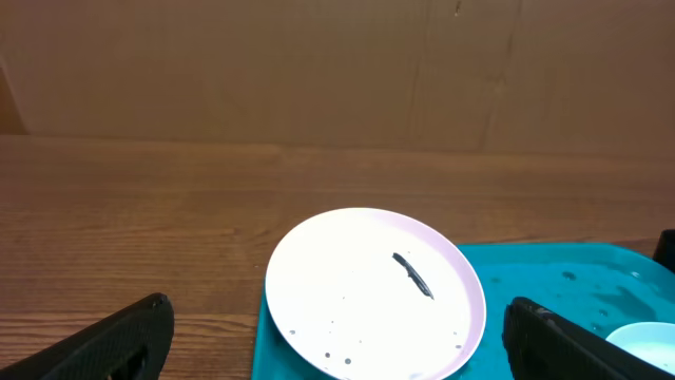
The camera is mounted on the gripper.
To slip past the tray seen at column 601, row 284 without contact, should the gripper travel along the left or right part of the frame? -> left
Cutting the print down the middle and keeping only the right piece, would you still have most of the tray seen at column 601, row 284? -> yes
